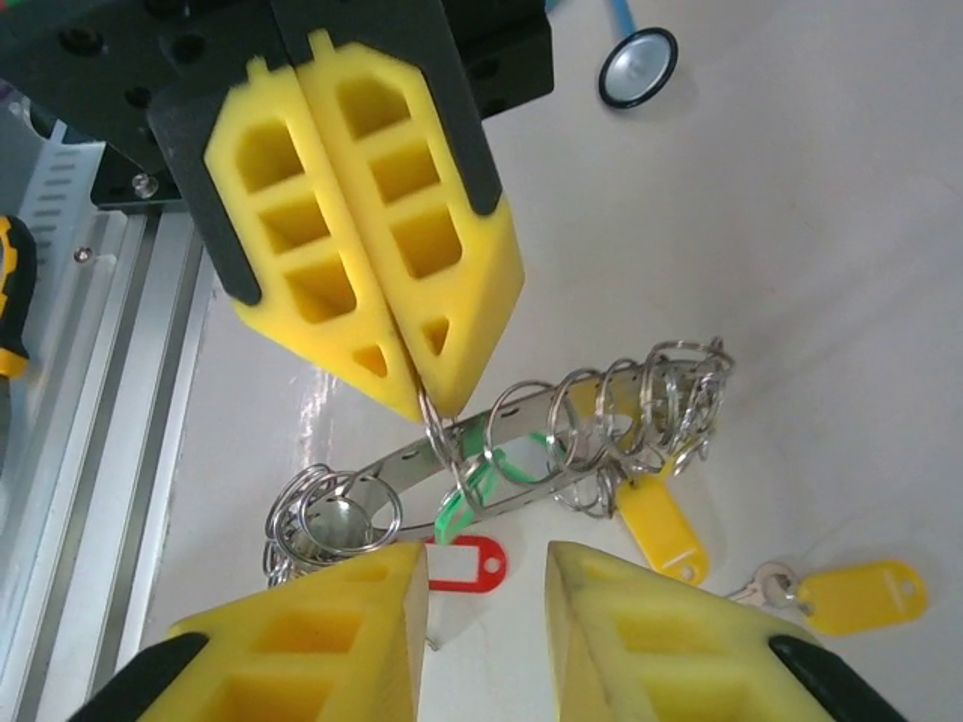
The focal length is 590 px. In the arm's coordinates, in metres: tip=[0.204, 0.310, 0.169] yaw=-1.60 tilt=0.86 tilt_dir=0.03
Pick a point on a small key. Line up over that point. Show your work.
Small key: pixel (768, 578)
Going straight down, the gripper lands at: (511, 592)
Gap right in the image ≈ 0.101 m
Gap up in the image ≈ 0.005 m
Image right, in the arm's axes = (cos(yaw), sin(yaw)) = (cos(-1.60), sin(-1.60)) = (-0.029, -1.000)
Image up, in the arm's axes = (-sin(yaw), cos(yaw)) = (1.000, -0.029)
Move = gap right · image right + gap up · image up = 0.101 · (-0.029, -1.000) + 0.005 · (1.000, -0.029) = (0.002, -0.101) m
Target = tip + move = (0.204, 0.310) + (0.002, -0.101) = (0.206, 0.209) m
Length of the move = √(0.002² + (-0.101)²) = 0.101 m
Lined up before moving (within 0.02 m)? 0.101 ≥ 0.02, so no
